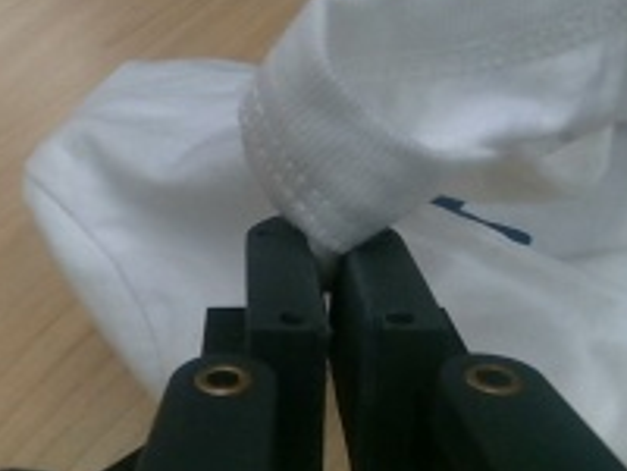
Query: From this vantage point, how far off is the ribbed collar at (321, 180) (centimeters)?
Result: around 10 centimeters
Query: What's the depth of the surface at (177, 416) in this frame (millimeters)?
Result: around 64 millimeters
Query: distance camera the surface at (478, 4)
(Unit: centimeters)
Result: around 11 centimeters
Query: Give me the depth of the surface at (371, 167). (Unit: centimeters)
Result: around 10 centimeters
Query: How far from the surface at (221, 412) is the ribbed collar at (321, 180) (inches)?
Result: around 2 inches
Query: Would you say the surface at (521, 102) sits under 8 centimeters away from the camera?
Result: no
